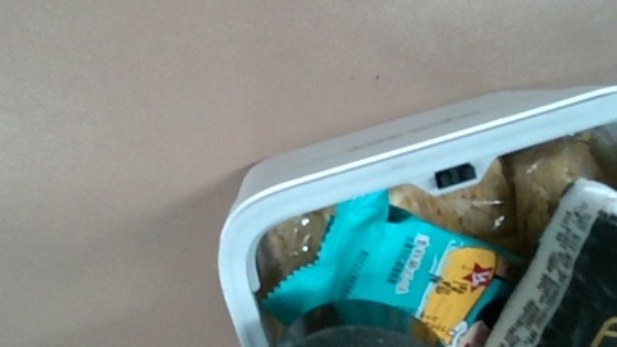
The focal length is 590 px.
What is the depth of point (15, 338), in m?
0.290
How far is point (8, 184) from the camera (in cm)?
27.7
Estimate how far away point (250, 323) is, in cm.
17.1
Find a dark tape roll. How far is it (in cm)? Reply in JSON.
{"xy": [343, 335], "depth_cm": 14.4}
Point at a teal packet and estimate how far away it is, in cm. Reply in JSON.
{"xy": [384, 256], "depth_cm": 18.0}
